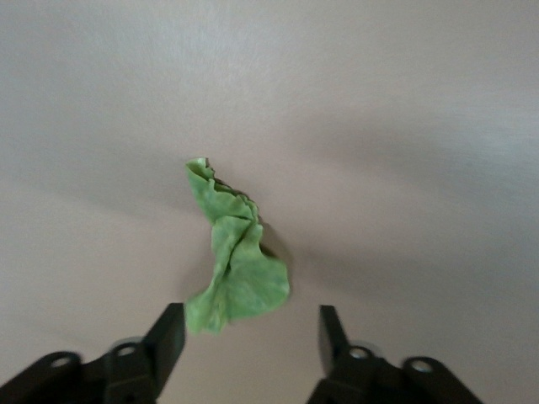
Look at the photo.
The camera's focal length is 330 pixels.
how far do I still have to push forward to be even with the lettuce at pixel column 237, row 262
109 mm.
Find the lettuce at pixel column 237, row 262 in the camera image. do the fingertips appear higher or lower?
Lower.
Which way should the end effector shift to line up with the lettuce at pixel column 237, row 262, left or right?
Left.
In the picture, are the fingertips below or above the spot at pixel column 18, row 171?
Below.
